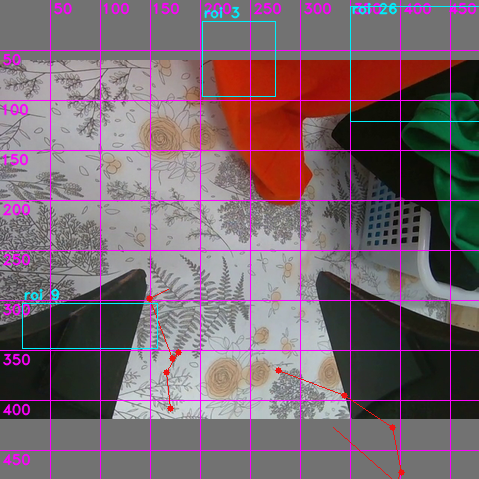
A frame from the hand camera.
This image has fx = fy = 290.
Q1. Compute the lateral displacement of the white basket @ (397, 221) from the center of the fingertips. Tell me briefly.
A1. 18.2 centimetres right.

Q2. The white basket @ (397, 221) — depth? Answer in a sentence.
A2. The depth is 32.4 centimetres.

